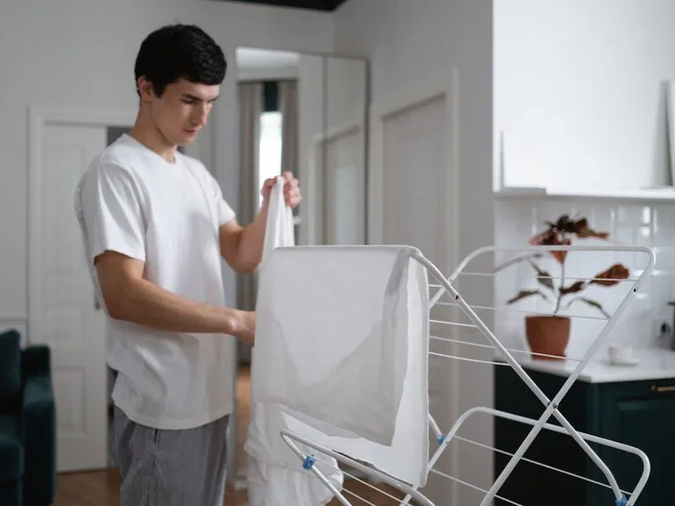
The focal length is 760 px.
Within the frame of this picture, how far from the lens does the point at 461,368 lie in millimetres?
3438

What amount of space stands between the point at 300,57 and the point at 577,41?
1.52 meters

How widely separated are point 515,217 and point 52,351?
2842mm

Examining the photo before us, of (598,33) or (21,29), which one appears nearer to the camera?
(598,33)

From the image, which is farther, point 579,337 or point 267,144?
point 267,144

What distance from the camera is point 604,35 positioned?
3.41 metres

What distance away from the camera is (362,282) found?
4.48ft

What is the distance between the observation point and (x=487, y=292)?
319cm

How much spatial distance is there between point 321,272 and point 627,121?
2474 millimetres

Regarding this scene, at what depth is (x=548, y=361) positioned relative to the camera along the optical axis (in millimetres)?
2958

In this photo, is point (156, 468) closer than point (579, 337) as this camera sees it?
Yes

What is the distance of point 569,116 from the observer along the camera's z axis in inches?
131

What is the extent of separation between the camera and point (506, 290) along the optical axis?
125 inches

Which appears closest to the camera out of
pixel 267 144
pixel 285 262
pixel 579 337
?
pixel 285 262

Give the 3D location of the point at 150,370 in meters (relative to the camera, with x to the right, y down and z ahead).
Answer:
(-0.41, 0.26, 1.68)

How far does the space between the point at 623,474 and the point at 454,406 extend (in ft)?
2.89

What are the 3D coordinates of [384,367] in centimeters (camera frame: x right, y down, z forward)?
(8, 19, 129)

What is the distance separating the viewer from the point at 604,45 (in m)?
3.41

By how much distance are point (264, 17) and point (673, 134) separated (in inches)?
96.9

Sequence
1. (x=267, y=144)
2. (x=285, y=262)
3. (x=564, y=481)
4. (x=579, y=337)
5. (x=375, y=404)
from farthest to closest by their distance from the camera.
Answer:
(x=267, y=144) > (x=579, y=337) > (x=564, y=481) > (x=285, y=262) > (x=375, y=404)

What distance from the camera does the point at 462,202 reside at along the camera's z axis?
3421 millimetres

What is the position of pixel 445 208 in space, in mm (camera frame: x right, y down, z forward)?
(511, -211, 3631)

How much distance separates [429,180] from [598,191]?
95 cm
